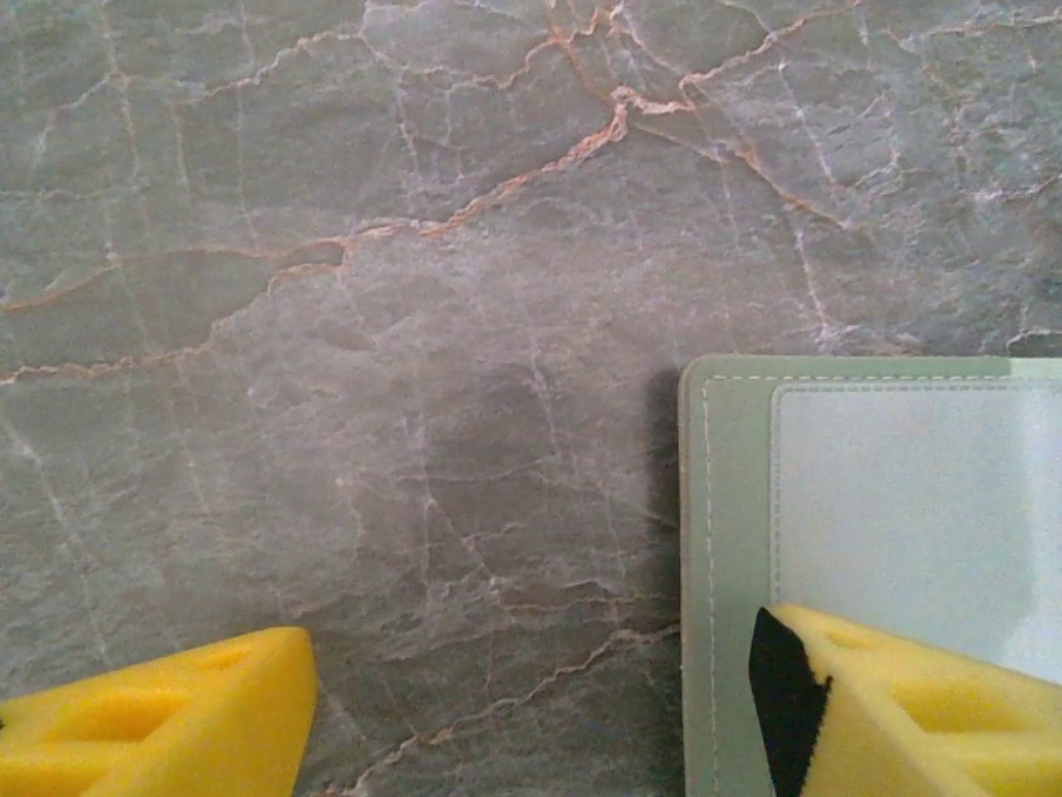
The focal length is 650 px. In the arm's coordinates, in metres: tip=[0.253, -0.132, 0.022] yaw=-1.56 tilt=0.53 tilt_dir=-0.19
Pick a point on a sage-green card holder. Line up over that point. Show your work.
Sage-green card holder: pixel (880, 490)
Where the gripper would land: (522, 616)
Offset right in the image ≈ 0.059 m
Offset up in the image ≈ 0.020 m
Image right, in the arm's axes = (cos(yaw), sin(yaw)) = (cos(-1.56), sin(-1.56)) = (0.011, -1.000)
Image up, in the arm's axes = (-sin(yaw), cos(yaw)) = (1.000, 0.011)
Move = offset right × image right + offset up × image up = 0.059 × (0.011, -1.000) + 0.020 × (1.000, 0.011) = (0.021, -0.059) m
Target = tip + move = (0.253, -0.132) + (0.021, -0.059) = (0.274, -0.191) m
Length of the move = √(0.021² + (-0.059)²) = 0.063 m
Already lined up (within 0.02 m)? 0.063 ≥ 0.02, so no
